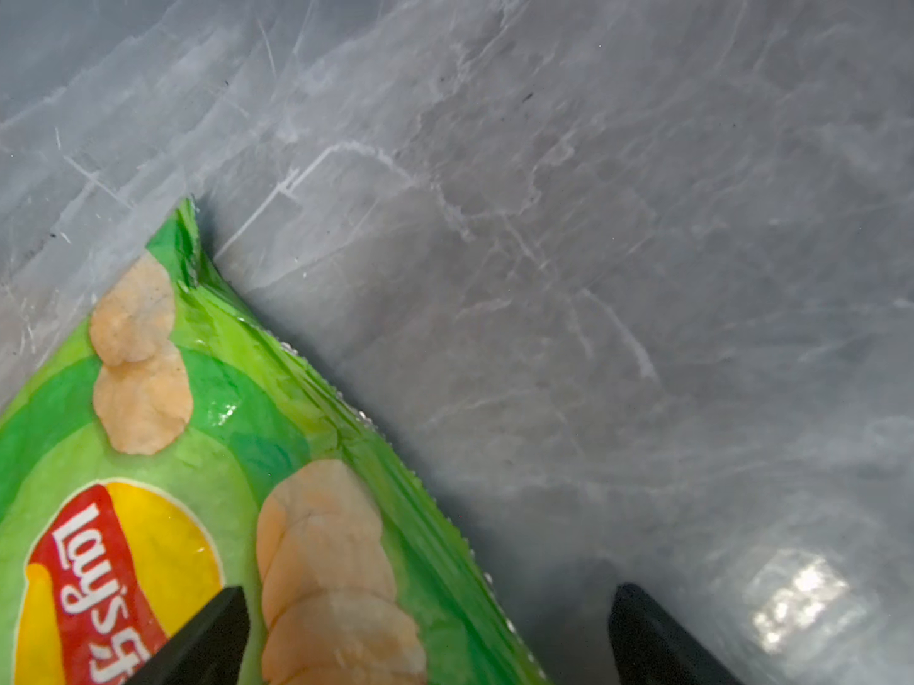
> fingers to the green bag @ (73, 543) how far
0.116 meters.
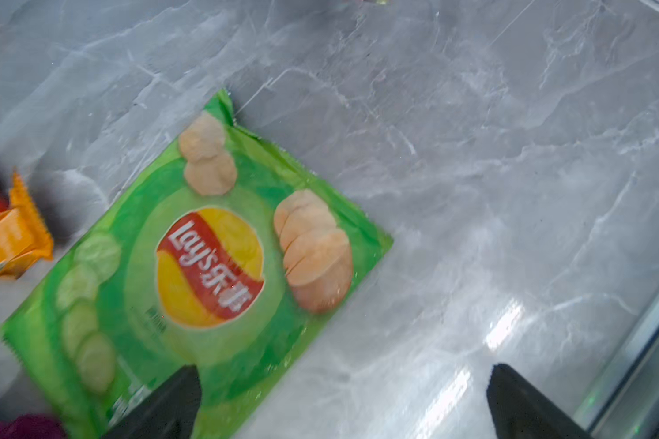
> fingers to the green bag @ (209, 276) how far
0.141 meters.
